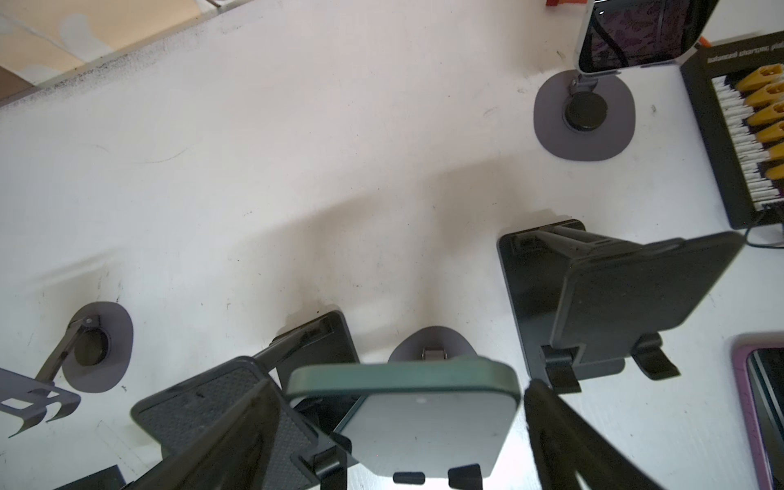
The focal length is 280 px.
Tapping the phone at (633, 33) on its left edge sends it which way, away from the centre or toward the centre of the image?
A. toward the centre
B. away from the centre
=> B
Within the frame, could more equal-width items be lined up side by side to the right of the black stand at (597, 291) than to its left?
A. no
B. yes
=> A
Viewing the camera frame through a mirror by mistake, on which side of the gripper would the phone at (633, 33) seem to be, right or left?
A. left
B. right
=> A
